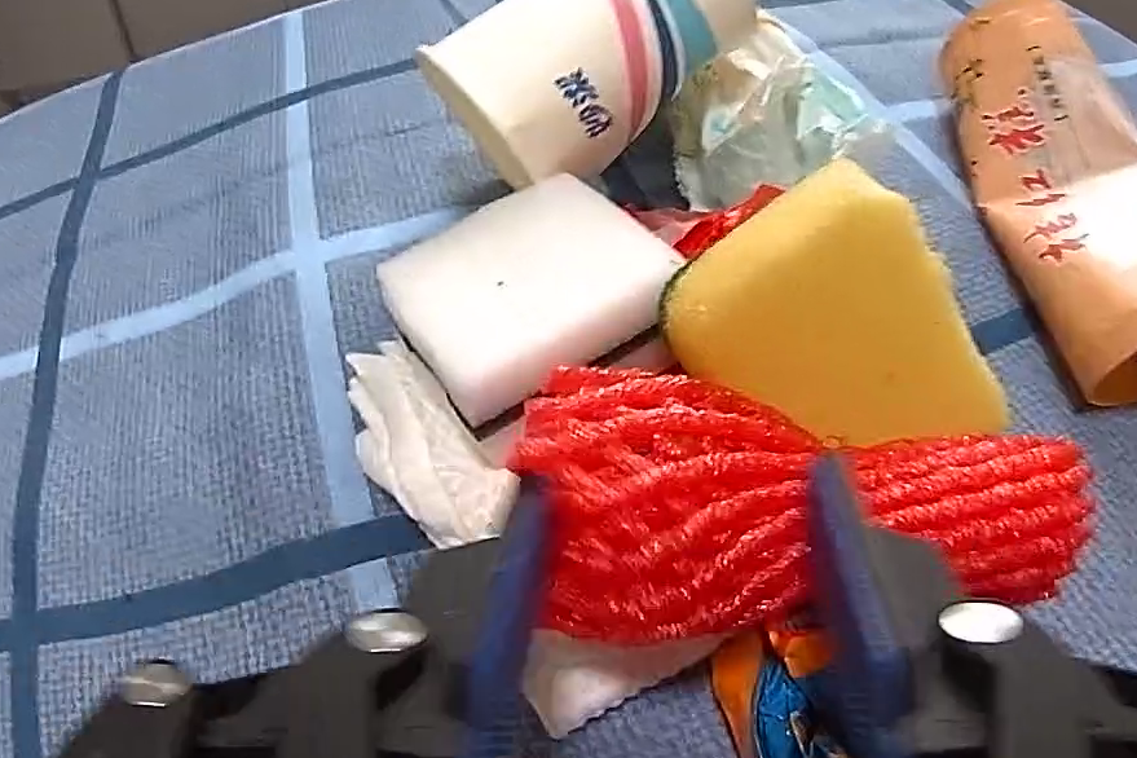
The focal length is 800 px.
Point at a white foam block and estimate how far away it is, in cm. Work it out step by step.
Location: (528, 272)
Edge pixels: (419, 353), (643, 224)
Apparent size = sqrt((643 - 419)^2 + (353 - 224)^2) = 258 px
Actual size ≈ 5.7 cm
Distance from the camera = focal length * actual size / apparent size = 800 * 5.7 / 258 = 17.7 cm
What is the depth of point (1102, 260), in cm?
19.8
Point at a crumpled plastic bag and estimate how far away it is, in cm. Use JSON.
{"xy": [774, 117], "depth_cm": 21.9}
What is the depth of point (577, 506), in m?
0.118
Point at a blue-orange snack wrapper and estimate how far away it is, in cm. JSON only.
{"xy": [800, 725], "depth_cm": 11.8}
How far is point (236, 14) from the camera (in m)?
1.222
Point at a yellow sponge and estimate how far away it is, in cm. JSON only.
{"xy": [838, 298], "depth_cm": 14.2}
